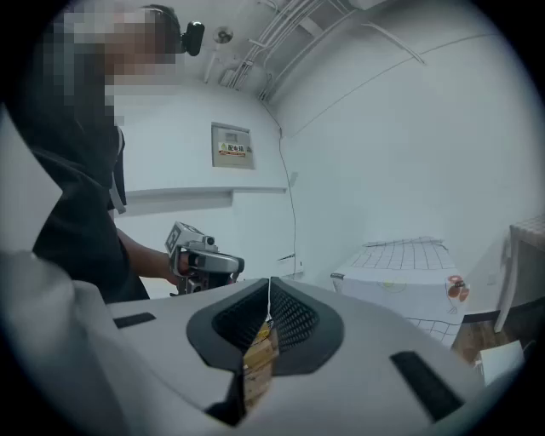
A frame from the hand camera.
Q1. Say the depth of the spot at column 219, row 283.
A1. 22.7 cm

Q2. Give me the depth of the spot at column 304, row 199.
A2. 151.1 cm

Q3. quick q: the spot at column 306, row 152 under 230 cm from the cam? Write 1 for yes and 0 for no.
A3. 1

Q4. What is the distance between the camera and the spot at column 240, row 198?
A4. 128.9 cm

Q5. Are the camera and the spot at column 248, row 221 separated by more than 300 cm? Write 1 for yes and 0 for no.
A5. 0

